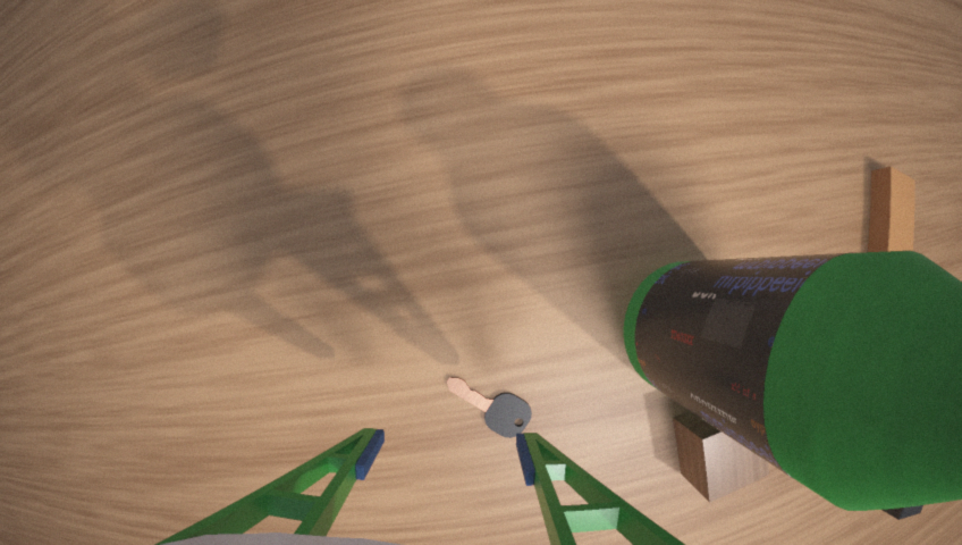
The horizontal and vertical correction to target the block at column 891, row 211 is 23.3 centimeters to the right and 8.8 centimeters up.
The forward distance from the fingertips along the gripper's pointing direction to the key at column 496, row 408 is 4.2 centimeters.
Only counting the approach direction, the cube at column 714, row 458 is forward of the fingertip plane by 1.3 centimeters.
